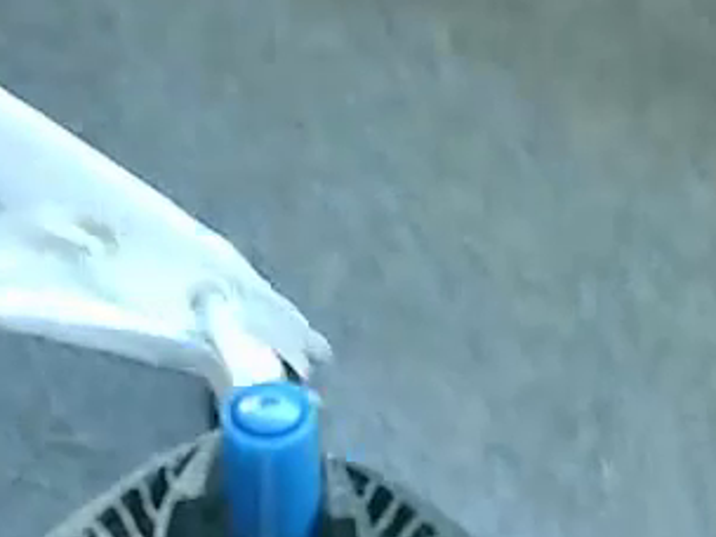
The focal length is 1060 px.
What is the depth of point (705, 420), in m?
0.357
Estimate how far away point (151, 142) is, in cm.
39.2
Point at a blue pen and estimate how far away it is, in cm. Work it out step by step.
Position in the image: (267, 488)
Edge pixels: (227, 498), (321, 498)
Span in pixels = 321 - 227 = 94 px
Physical span ≈ 1.1 cm
Depth = focal length · physical span / span in pixels = 1060 · 1.1 / 94 = 12.4 cm
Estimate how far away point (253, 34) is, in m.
0.414
